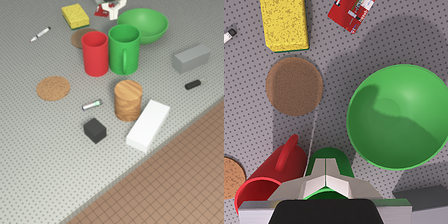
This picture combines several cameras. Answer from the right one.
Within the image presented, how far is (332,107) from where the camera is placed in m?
0.226

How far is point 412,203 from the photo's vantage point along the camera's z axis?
0.227m

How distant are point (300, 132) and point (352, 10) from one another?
226 mm

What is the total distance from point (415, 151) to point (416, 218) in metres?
0.112

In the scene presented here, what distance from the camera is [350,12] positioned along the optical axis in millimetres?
208

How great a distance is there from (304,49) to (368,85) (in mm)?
121

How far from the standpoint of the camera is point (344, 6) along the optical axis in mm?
206

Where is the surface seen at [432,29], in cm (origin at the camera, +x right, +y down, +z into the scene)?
(16.0, -13.9, 22.2)

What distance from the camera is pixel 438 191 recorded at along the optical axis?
0.246 metres

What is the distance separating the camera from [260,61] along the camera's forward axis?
0.207 metres

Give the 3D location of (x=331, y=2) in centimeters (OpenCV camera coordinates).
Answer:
(-0.9, -18.0, 20.4)

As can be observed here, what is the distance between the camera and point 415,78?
0.194 metres

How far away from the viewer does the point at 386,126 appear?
23.3 centimetres

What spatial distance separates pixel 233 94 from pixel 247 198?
16.9 cm

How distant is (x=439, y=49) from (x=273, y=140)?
334 mm

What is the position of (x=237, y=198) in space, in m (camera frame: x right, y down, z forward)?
(-0.111, 0.097, 0.132)

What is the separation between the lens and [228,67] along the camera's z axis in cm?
20.4
